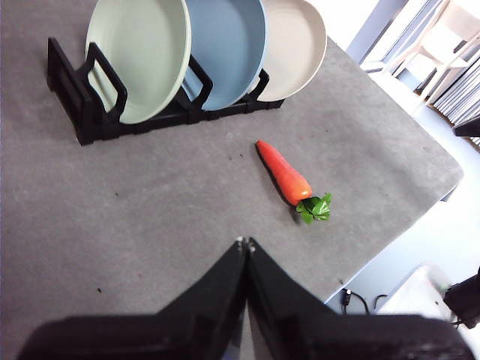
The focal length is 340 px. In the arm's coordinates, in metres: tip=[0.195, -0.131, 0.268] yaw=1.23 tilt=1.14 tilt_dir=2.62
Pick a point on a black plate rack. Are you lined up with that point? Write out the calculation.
Black plate rack: pixel (83, 105)
Going straight down, the gripper lands: below the picture
Error right in the picture ~ -0.133 m
Error up in the picture ~ 0.273 m
Picture right, in the arm's axes = (cos(yaw), sin(yaw)) = (cos(1.23), sin(1.23)) = (0.334, 0.942)
Picture up, in the arm's axes = (-sin(yaw), cos(yaw)) = (-0.942, 0.334)
Move = error right * picture right + error up * picture up = -0.133 * (0.334, 0.942) + 0.273 * (-0.942, 0.334) = (-0.302, -0.034) m
Target = tip + move = (0.195, -0.131) + (-0.302, -0.034) = (-0.107, -0.165) m
Length of the move = sqrt((-0.302)**2 + (-0.034)**2) = 0.304 m
Lined up (within 0.02 m)? 0.304 >= 0.02, so no
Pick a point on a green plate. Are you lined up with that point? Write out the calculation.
Green plate: pixel (140, 56)
Going straight down, the gripper lands: below the picture
Error right in the picture ~ -0.091 m
Error up in the picture ~ 0.380 m
Picture right, in the arm's axes = (cos(yaw), sin(yaw)) = (cos(1.23), sin(1.23)) = (0.334, 0.942)
Picture up, in the arm's axes = (-sin(yaw), cos(yaw)) = (-0.942, 0.334)
Move = error right * picture right + error up * picture up = -0.091 * (0.334, 0.942) + 0.380 * (-0.942, 0.334) = (-0.388, 0.041) m
Target = tip + move = (0.195, -0.131) + (-0.388, 0.041) = (-0.193, -0.090) m
Length of the move = sqrt((-0.388)**2 + 0.041**2) = 0.390 m
Lined up (within 0.02 m)? 0.390 >= 0.02, so no
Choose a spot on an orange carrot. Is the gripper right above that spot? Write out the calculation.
Orange carrot: pixel (285, 172)
Going straight down, the gripper lands: below the picture
Error right in the picture ~ 0.163 m
Error up in the picture ~ 0.311 m
Picture right, in the arm's axes = (cos(yaw), sin(yaw)) = (cos(1.23), sin(1.23)) = (0.334, 0.942)
Picture up, in the arm's axes = (-sin(yaw), cos(yaw)) = (-0.942, 0.334)
Move = error right * picture right + error up * picture up = 0.163 * (0.334, 0.942) + 0.311 * (-0.942, 0.334) = (-0.239, 0.257) m
Target = tip + move = (0.195, -0.131) + (-0.239, 0.257) = (-0.044, 0.126) m
Length of the move = sqrt((-0.239)**2 + 0.257**2) = 0.351 m
Lined up (within 0.02 m)? 0.351 >= 0.02, so no
